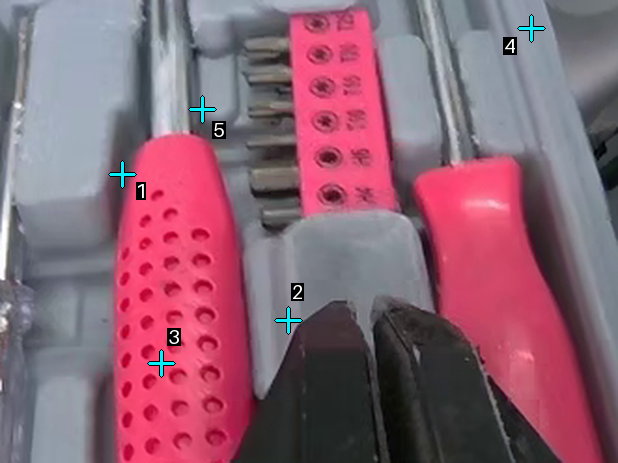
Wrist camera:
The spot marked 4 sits 5.4 in from the camera.
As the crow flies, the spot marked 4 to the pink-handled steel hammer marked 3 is 3.6 in.
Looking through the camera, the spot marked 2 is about 4.5 in away.
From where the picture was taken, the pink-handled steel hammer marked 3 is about 4.3 in away.
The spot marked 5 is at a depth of 5.6 in.
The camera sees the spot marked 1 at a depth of 5.2 in.
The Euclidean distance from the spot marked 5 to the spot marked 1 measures 0.9 in.
